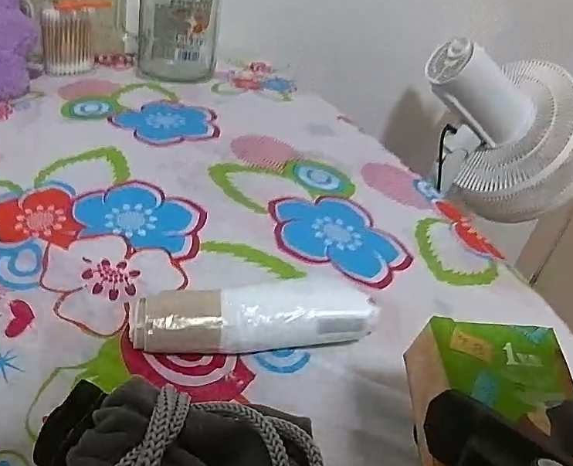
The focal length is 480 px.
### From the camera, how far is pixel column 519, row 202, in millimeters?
635 millimeters

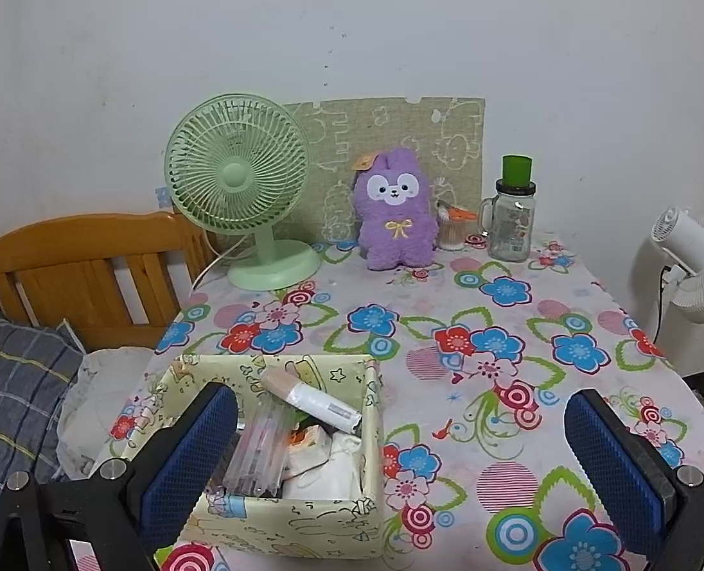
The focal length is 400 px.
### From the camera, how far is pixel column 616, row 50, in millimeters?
582 millimeters

